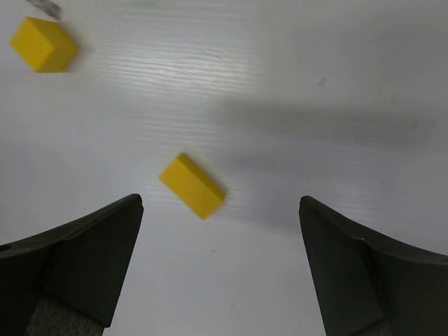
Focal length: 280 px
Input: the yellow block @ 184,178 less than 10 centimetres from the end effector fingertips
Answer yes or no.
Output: Yes
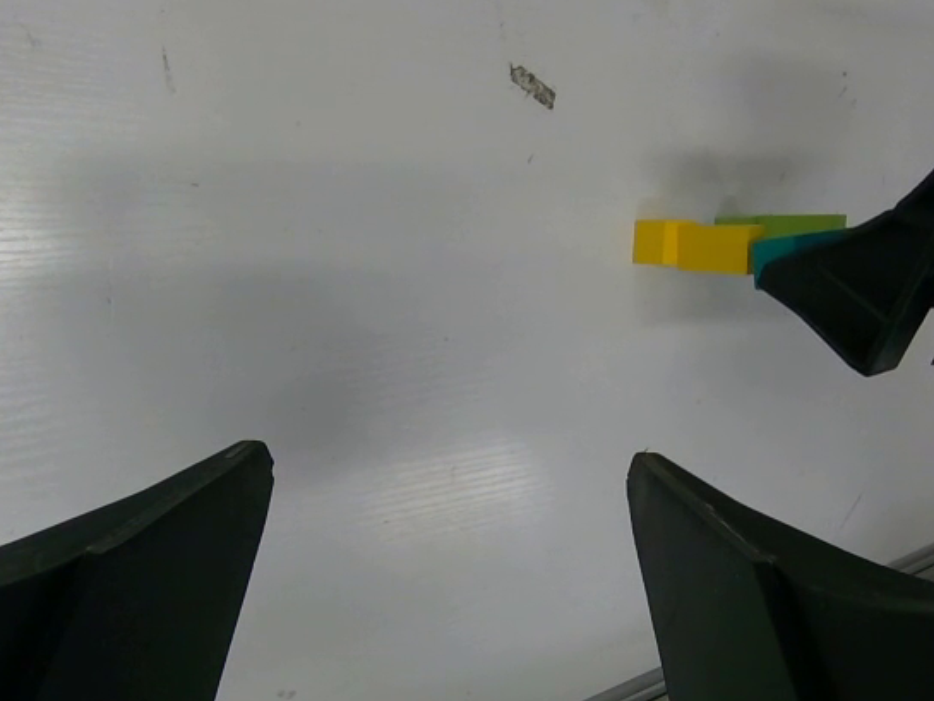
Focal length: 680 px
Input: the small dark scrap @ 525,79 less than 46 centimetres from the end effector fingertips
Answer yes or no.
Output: Yes
